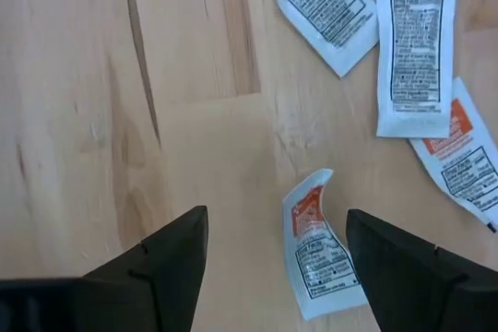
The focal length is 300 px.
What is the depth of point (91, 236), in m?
0.122
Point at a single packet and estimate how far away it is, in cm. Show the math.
Position in the image: (320, 249)
Endpoints: (299, 182), (333, 310)
Apparent size = √((333 - 299)² + (310 - 182)²) = 132 px
Actual size ≈ 5.8 cm
Depth = focal length × actual size / apparent size = 300 × 5.8 / 132 = 13.2 cm
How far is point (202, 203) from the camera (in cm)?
12.3
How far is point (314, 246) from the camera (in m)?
0.127
